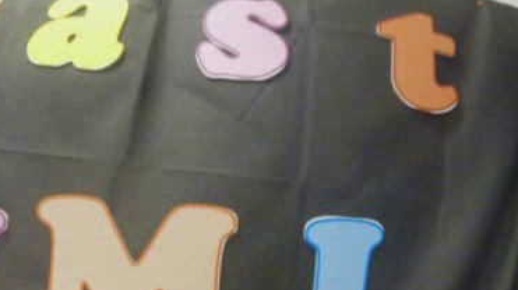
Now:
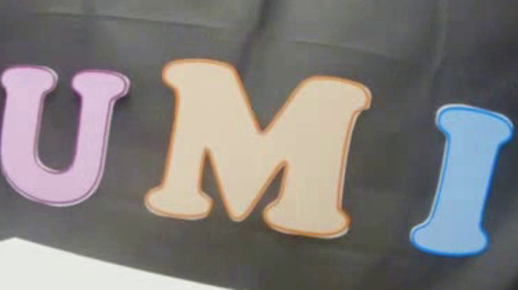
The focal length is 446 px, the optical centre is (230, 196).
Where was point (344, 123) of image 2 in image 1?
[213, 248]
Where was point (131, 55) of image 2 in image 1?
[9, 188]
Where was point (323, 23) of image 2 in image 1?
[189, 147]
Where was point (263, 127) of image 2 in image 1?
[135, 258]
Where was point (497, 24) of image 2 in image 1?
[363, 126]
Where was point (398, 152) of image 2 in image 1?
[271, 267]
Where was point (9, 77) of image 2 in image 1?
out of view
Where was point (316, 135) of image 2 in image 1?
[187, 263]
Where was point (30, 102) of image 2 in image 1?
out of view
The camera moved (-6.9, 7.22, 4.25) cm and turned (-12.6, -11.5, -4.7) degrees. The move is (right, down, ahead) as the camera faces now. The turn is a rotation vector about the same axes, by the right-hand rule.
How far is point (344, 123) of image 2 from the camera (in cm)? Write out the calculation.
Match in image 1: (213, 248)
Lens distortion: too large to triangulate
Estimated depth ≈ 74.2 cm
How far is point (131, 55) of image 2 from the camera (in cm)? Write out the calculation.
Match in image 1: (9, 188)
Lens distortion: too large to triangulate
Estimated depth ≈ 78.9 cm
